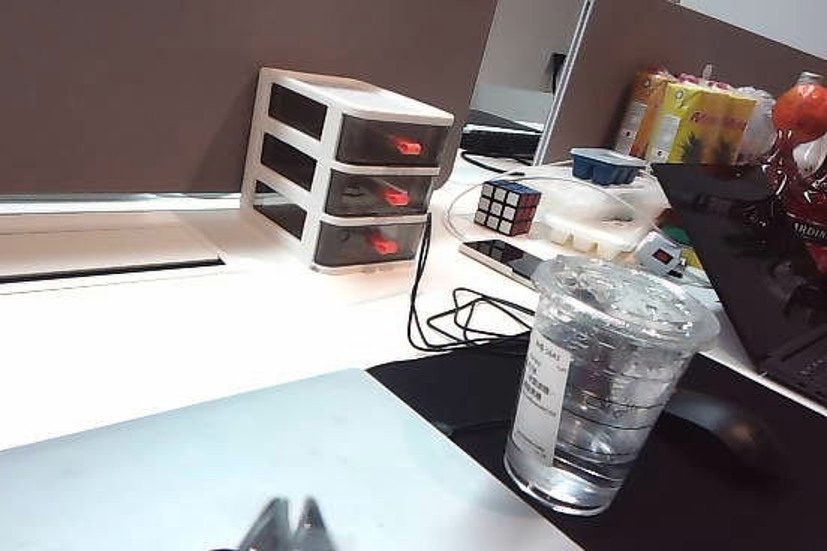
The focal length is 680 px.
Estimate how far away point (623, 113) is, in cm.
110.2
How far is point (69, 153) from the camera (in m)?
0.61
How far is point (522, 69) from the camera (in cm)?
130.9
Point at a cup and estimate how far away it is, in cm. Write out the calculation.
Position in the image: (601, 385)
Edge pixels: (529, 344), (655, 422)
Span in pixels = √((655 − 529)² + (422 − 344)²) = 148 px
Physical span ≈ 7.5 cm
Distance from the camera = focal length × physical span ÷ span in pixels = 680 × 7.5 ÷ 148 = 34.5 cm
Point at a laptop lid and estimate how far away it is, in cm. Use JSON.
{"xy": [93, 490], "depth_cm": 29.2}
